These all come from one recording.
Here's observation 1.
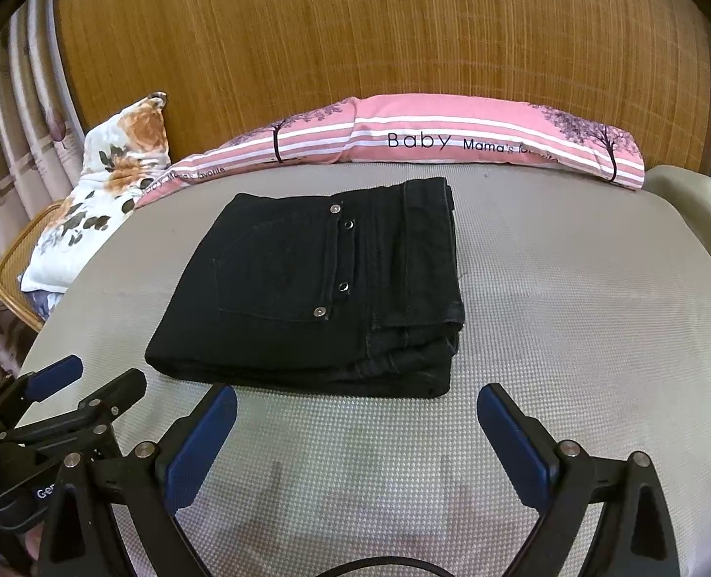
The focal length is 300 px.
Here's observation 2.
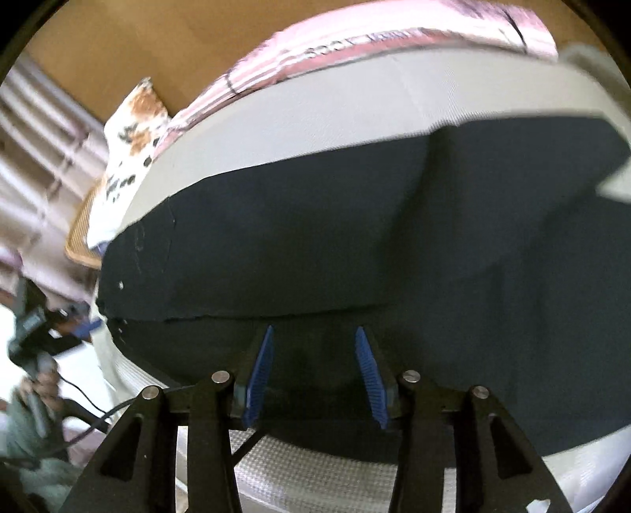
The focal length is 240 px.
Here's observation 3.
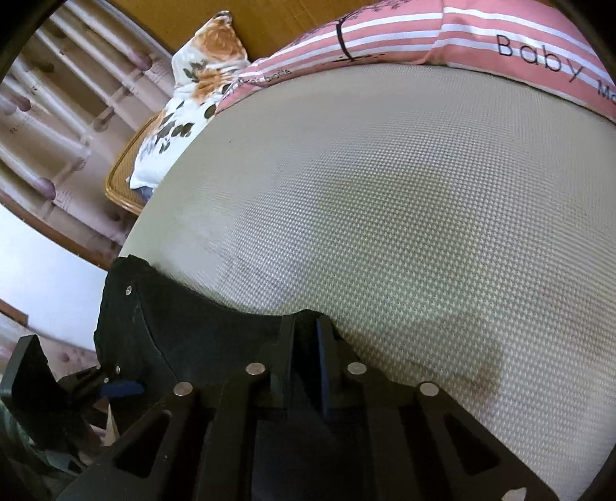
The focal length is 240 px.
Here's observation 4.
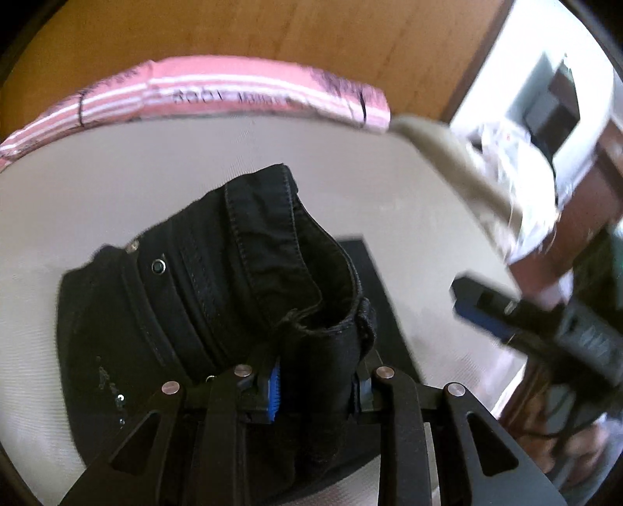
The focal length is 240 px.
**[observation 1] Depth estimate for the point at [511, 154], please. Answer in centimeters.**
38

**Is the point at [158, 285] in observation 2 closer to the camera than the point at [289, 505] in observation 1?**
No.

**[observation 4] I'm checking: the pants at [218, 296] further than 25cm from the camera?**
No.

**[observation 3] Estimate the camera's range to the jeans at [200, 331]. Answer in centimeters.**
15

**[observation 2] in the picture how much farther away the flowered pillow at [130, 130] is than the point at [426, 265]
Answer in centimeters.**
46

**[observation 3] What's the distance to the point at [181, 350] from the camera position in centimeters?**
14

